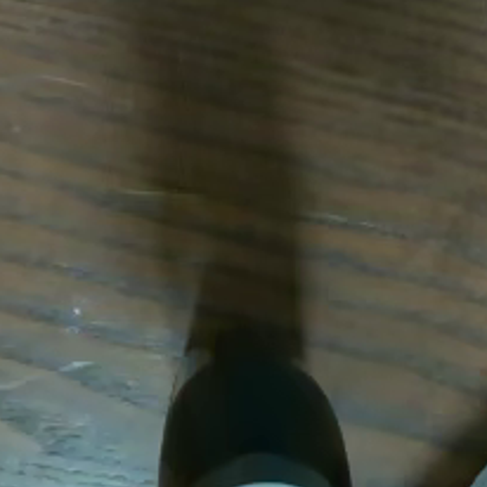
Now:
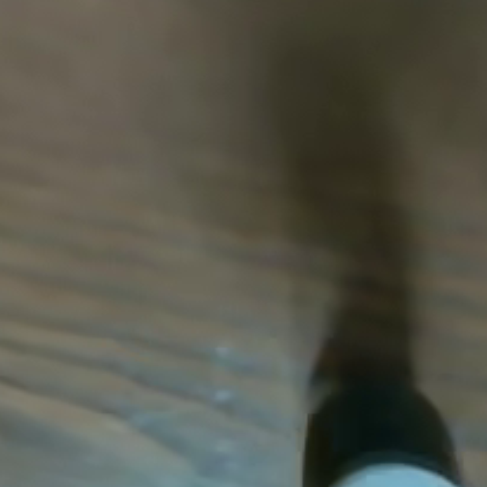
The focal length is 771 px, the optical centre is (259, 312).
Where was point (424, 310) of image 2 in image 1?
[312, 270]
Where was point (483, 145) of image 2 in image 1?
[384, 82]
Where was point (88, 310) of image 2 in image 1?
out of view
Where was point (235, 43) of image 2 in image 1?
out of view
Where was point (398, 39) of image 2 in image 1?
out of view
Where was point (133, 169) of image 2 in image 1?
out of view
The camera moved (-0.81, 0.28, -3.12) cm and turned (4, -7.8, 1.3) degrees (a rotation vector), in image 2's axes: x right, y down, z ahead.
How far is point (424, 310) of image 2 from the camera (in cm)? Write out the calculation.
Match in image 1: (312, 270)
Lens distortion: small
Corrected for the turn = (312, 270) rotated by (-4, 7.8, -1.3) degrees = (419, 321)
Disparity in y = 321 − 310 = 11 px
Pixels from centre = 321 − 312 = 9 px
Depth = (focal length × move down − pixels from centre × move ahead) / disparity = (771 × 0.28 − 9 × (-3.12)) / 11 = (215.88 − (-28.08)) / 11 = 243.96 / 11 = 22.2 cm
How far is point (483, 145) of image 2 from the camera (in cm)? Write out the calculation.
Match in image 1: (384, 82)
Lens distortion: small
Corrected for the turn = (384, 82) rotated by (-4, 7.8, -1.3) degrees = (487, 129)
Disparity in y = 129 − 145 = -16 px
Pixels from centre = 129 − 312 = -183 px
Depth = (focal length × move down − pixels from centre × move ahead) / disparity = (771 × 0.28 − (-183) × (-3.12)) / (-16) = (215.88 − 570.96) / (-16) = -355.08 / (-16) = 22.2 cm
